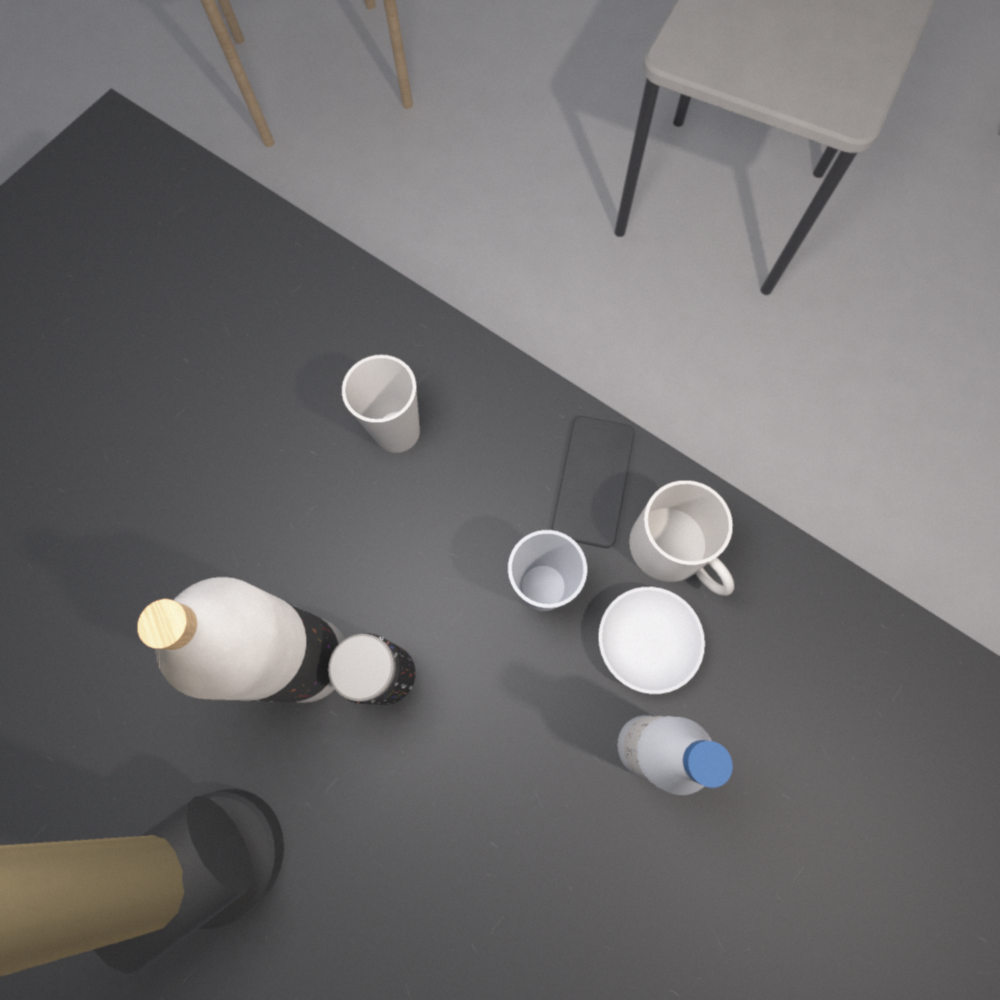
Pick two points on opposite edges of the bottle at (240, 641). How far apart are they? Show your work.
Real size ≈ 8.6 cm
Opposite edges: (238, 699), (243, 581)
Size in pixels = √((243 − 238)² + (699 − 581)²) = 118 px
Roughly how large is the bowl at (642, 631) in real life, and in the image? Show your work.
Real size ≈ 10.7 cm
Opposite edges: (613, 602), (689, 678)
Size in pixels = √((689 − 613)² + (678 − 602)²) = 107 px
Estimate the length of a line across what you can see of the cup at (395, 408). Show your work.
Real size ≈ 10.5 cm
Opposite edges: (357, 363), (418, 435)
Size in pixels = √((418 − 357)² + (435 − 363)²) = 94 px
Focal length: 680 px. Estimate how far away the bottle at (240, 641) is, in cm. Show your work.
Depth = focal length × real size ÷ size in pixels = 680 × 8.6 ÷ 118 = 49.6 cm
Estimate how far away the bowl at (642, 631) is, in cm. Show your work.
Depth = focal length × real size ÷ size in pixels = 680 × 10.7 ÷ 107 = 68.0 cm
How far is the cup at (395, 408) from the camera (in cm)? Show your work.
Depth = focal length × real size ÷ size in pixels = 680 × 10.5 ÷ 94 = 76.0 cm
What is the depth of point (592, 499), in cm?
75.6
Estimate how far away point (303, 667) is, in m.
0.574
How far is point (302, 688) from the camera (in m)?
0.608
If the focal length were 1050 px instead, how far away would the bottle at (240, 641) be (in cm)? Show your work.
Depth = focal length × real size ÷ size in pixels = 1050 × 8.6 ÷ 118 = 76.5 cm
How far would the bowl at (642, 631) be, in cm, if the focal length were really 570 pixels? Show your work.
Depth = focal length × real size ÷ size in pixels = 570 × 10.7 ÷ 107 = 57.0 cm
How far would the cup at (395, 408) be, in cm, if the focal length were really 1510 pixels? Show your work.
Depth = focal length × real size ÷ size in pixels = 1510 × 10.5 ÷ 94 = 168.7 cm
